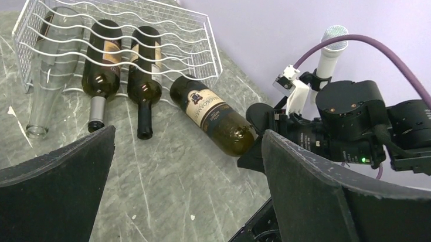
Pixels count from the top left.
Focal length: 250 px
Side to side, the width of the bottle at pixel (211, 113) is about 6.8 centimeters.
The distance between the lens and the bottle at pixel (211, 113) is 47.4 centimeters.
